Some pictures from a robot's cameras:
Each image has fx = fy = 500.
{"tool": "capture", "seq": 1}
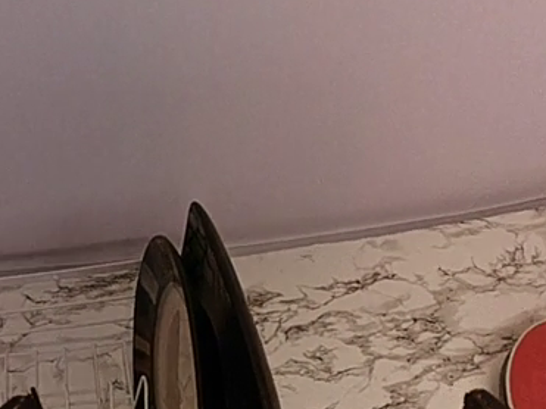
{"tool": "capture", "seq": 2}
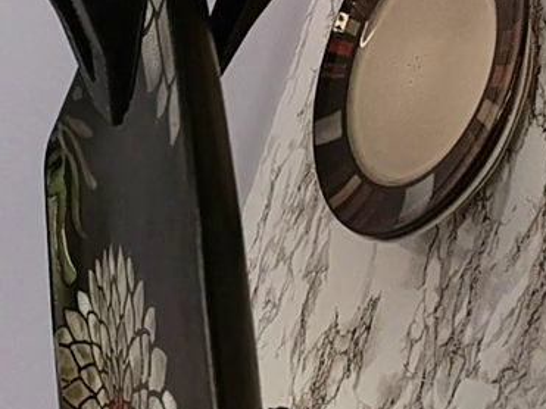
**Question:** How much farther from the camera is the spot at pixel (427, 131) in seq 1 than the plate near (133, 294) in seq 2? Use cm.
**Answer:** 43.0cm.

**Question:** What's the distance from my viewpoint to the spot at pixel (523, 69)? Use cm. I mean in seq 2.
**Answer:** 20.2cm.

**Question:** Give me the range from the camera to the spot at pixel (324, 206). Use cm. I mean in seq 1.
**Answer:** 61.0cm.

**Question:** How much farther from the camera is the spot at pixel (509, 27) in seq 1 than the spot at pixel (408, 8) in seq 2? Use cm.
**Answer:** 18.8cm.

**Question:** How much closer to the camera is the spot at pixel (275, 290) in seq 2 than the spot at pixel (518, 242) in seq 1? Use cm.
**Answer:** 13.3cm.

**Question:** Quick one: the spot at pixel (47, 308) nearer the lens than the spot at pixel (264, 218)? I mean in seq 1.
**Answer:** Yes.

